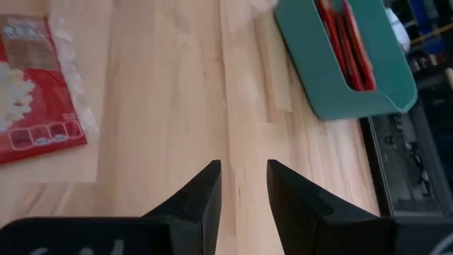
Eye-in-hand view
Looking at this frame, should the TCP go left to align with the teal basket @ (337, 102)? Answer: no
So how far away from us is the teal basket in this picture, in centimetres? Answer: By my estimate, the teal basket is 36.0 cm from the camera.
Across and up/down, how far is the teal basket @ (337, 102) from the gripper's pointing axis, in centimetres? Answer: The alignment correction needed for the teal basket @ (337, 102) in the gripper's own frame is 16.7 cm right and 3.1 cm down.
